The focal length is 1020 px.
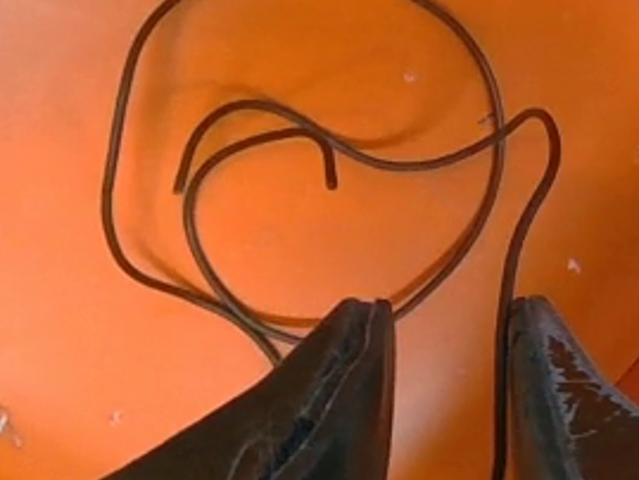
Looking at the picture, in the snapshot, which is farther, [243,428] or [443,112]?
[443,112]

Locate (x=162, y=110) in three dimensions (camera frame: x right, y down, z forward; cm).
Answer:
(-3.0, -2.6, 20.7)

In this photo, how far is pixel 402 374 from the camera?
0.229 m

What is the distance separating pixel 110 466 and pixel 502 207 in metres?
0.098

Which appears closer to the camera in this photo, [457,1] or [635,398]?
[457,1]

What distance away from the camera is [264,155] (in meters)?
0.212

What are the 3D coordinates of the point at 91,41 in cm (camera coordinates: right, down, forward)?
(-4.2, -3.8, 20.2)

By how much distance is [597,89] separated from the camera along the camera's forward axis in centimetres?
21.5

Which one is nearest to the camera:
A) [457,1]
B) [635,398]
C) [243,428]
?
[243,428]

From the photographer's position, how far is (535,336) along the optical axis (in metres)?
0.119

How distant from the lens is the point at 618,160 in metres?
0.220

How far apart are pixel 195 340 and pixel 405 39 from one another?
76 millimetres

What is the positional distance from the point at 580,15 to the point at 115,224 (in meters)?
0.105

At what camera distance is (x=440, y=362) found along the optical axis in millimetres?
229

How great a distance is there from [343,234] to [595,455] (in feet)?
0.443

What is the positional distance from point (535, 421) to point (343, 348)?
0.031 metres

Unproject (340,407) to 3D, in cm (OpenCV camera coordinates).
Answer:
(0.3, 1.6, 10.2)

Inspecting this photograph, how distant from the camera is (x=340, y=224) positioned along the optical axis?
8.55 inches

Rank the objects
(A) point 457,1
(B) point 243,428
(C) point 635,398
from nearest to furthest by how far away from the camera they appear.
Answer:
(B) point 243,428, (A) point 457,1, (C) point 635,398

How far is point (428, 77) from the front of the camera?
0.210 metres

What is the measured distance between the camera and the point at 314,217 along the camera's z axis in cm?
21.6

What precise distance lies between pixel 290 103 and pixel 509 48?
0.047 meters
